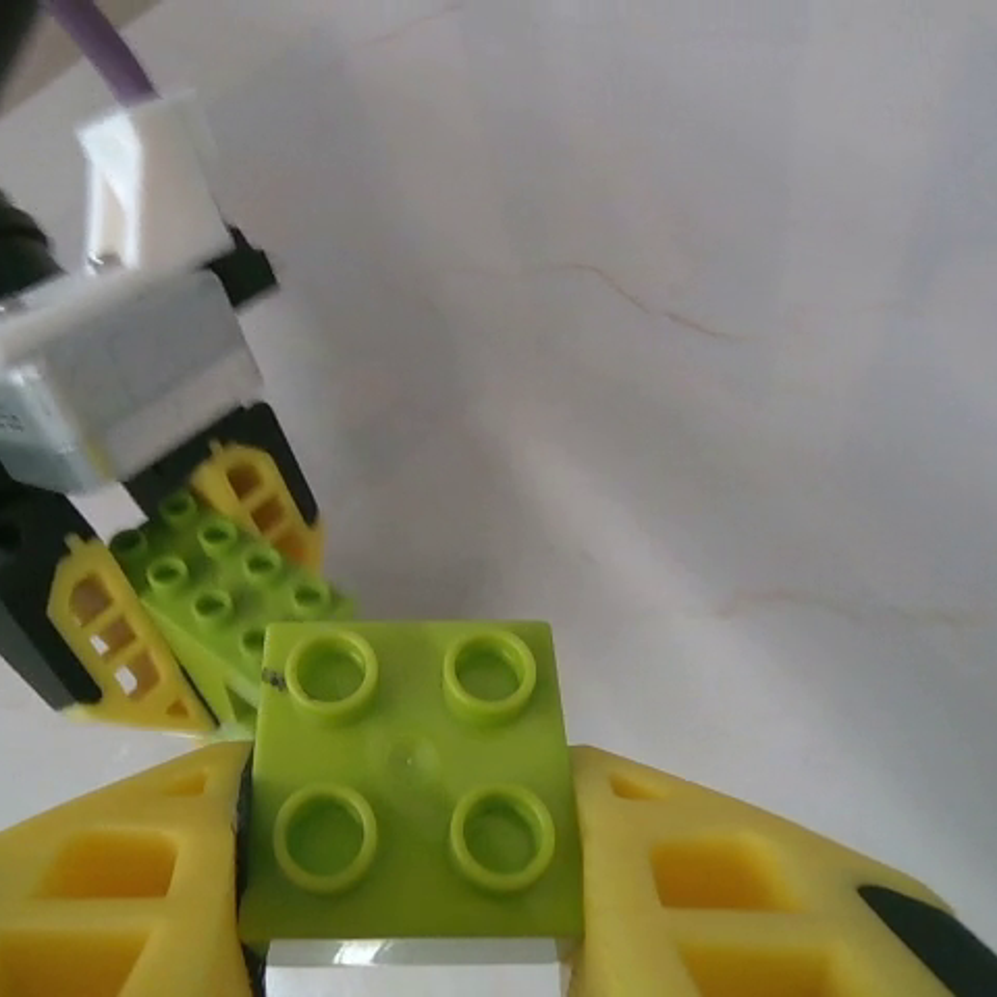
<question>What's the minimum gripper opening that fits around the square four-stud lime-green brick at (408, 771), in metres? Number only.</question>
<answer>0.031</answer>
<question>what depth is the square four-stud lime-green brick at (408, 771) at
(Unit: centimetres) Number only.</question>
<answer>7.9</answer>
